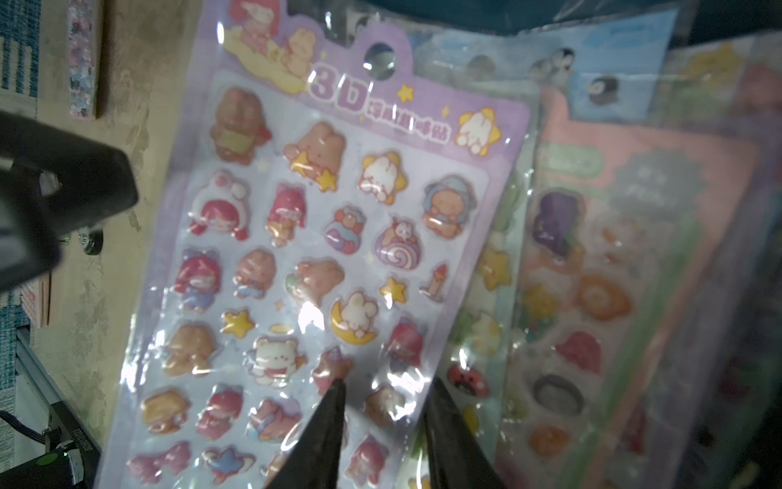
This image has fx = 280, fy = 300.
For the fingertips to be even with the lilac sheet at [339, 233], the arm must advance 24 mm.
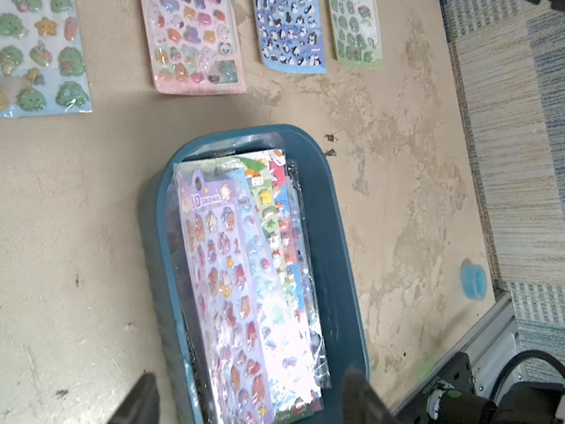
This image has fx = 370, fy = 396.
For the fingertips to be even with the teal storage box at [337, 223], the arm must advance 209 mm.
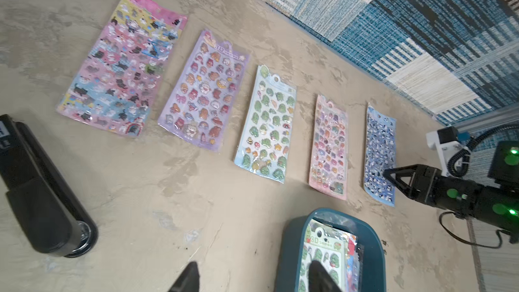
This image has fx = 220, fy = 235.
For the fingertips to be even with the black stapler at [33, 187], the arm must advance 91 mm.
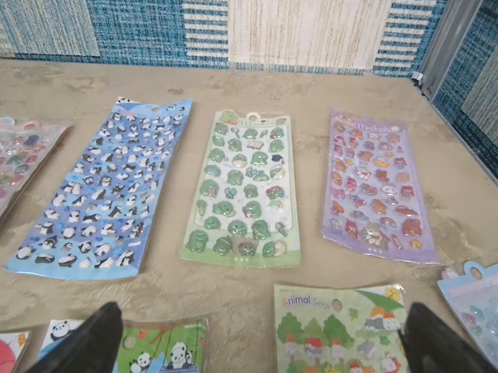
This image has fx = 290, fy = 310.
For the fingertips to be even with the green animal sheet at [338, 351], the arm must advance 57 mm.
